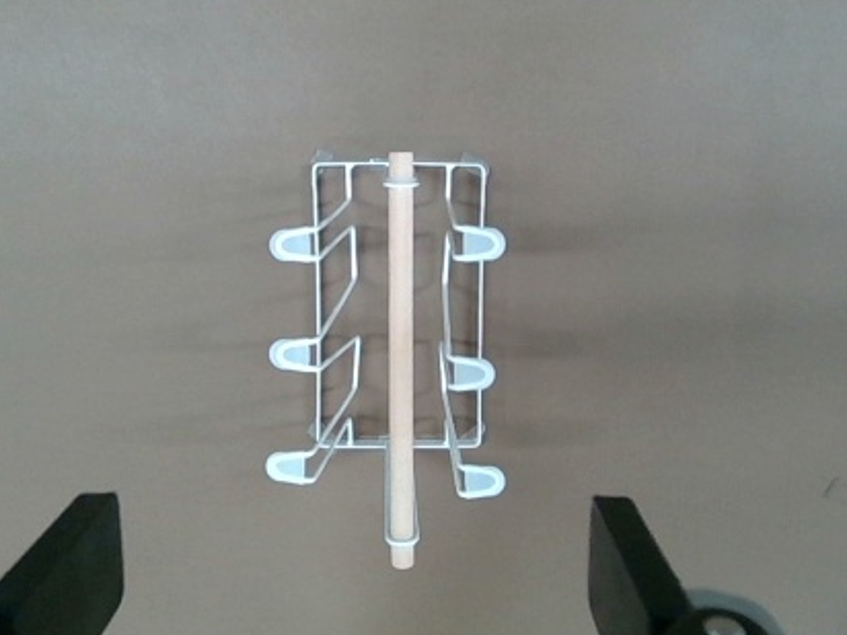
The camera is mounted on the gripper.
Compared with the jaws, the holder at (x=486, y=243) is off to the right.
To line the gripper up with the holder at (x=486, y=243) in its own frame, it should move 6.1 centimeters right and 3.2 centimeters up.
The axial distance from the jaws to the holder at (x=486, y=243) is 34.9 centimeters.
